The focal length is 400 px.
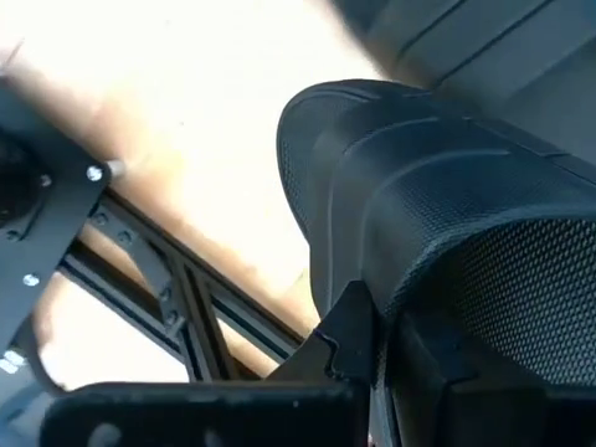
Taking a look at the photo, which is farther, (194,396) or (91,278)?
(91,278)

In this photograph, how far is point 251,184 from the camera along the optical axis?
0.28 metres

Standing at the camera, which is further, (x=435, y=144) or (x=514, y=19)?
(x=514, y=19)

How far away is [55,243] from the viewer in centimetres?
29.6

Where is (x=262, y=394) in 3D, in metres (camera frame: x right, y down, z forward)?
(-0.003, 0.015, 0.035)

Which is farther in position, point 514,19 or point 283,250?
point 283,250

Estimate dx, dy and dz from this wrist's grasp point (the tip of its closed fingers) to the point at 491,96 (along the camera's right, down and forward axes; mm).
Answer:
(73, -80, 75)

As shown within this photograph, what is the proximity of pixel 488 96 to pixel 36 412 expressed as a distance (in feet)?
1.41

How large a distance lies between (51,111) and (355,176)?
268 mm

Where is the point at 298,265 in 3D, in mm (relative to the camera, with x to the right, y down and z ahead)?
(1, 31, 295)

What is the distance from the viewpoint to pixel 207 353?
0.24m

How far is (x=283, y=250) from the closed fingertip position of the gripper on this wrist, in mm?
188

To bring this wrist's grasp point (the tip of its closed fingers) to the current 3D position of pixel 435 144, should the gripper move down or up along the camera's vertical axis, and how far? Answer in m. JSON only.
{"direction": "up", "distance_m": 0.042}

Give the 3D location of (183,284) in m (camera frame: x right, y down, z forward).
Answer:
(-0.077, 0.042, 0.276)

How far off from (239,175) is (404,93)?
0.519 ft

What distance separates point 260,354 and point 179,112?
7.26 inches

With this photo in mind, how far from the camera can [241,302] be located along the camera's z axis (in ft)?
0.98

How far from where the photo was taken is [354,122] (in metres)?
0.13

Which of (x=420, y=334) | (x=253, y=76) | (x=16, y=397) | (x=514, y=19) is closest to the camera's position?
(x=420, y=334)

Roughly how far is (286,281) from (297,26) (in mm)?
173

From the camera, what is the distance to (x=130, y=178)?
29.7 cm

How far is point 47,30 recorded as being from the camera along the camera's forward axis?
0.908ft

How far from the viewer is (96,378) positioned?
330mm

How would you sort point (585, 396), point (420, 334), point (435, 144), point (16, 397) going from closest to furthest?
1. point (585, 396)
2. point (420, 334)
3. point (435, 144)
4. point (16, 397)

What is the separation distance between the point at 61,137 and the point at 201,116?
0.304 ft

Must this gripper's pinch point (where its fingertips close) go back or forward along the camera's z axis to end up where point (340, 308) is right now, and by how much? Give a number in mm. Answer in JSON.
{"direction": "back", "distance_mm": 25}

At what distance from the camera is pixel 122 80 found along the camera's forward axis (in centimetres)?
27.8
